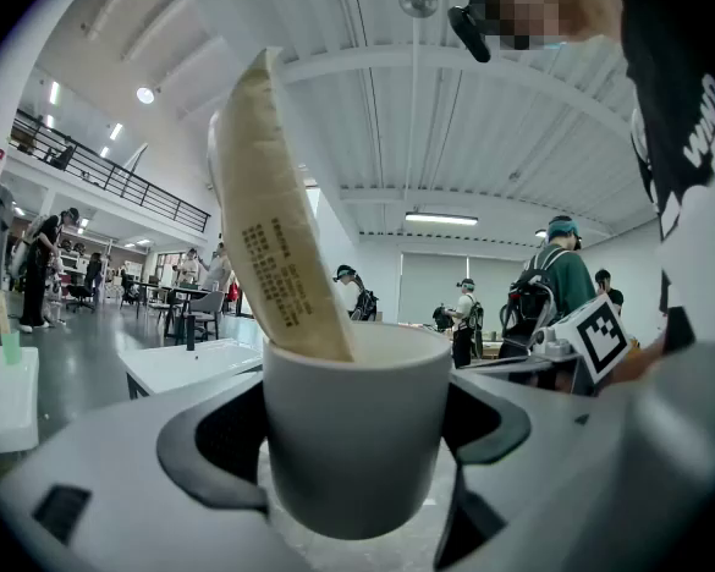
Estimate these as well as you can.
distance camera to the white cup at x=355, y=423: 53 millimetres
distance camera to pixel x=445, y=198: 2482 millimetres
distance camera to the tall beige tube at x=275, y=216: 51 millimetres
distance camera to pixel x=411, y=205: 3070 millimetres
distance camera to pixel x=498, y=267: 4221 millimetres
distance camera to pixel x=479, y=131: 1366 millimetres
